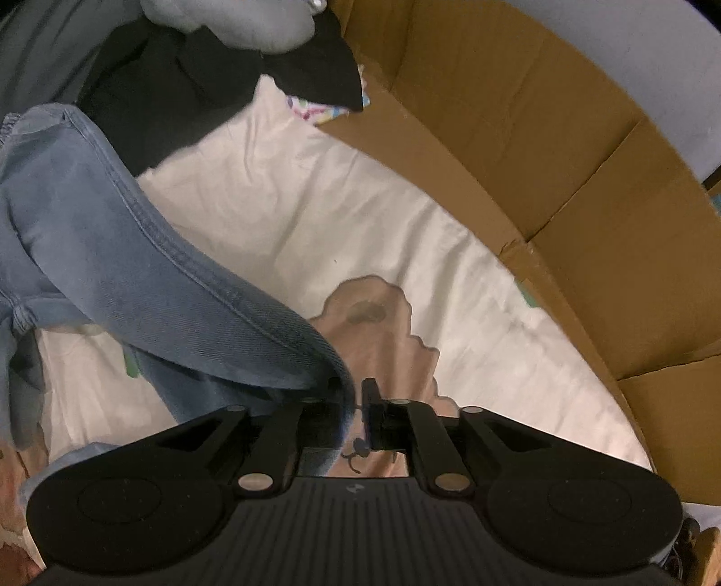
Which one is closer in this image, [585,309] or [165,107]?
[165,107]

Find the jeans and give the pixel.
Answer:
[135, 271]

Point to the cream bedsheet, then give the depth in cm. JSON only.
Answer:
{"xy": [280, 217], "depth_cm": 30.8}

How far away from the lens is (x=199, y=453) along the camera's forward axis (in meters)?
0.06

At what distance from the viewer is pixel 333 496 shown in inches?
2.07

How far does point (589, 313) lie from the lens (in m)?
0.32

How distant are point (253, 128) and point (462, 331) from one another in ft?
0.97

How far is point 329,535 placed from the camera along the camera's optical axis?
4.3 cm

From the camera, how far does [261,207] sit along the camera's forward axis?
12.11 inches

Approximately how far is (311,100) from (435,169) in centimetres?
17.4

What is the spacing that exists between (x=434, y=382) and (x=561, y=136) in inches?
10.70

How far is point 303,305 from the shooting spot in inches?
11.23

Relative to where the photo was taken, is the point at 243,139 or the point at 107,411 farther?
the point at 243,139

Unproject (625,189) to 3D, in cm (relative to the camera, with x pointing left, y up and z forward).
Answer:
(-24.8, 10.2, 22.1)

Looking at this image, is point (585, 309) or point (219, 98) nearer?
point (219, 98)

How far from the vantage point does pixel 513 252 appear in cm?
36.1

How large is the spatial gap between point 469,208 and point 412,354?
198 millimetres

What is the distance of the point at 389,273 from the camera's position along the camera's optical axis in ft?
1.01

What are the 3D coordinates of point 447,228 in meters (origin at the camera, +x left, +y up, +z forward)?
(-0.094, 0.075, 0.337)
